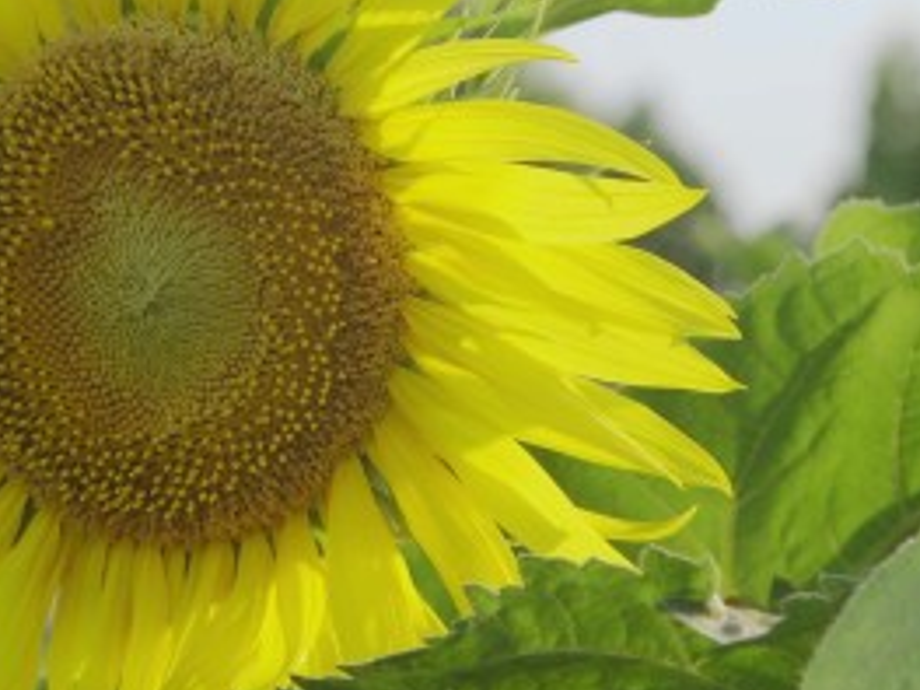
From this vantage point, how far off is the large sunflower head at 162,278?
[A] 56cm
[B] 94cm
B
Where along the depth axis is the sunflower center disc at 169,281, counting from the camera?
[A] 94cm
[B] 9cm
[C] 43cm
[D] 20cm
A
